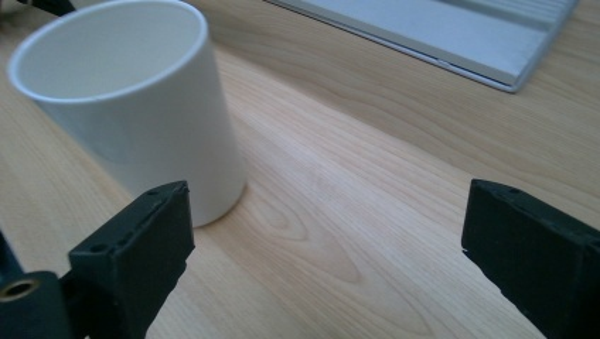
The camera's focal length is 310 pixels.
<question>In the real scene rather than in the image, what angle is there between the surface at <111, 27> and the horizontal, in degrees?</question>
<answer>approximately 70°</answer>
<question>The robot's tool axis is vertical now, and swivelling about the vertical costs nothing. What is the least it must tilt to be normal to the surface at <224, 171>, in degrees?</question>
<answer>approximately 87°</answer>
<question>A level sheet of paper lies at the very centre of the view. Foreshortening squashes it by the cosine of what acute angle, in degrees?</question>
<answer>approximately 36°</answer>
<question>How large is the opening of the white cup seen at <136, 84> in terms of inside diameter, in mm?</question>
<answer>approximately 64 mm</answer>
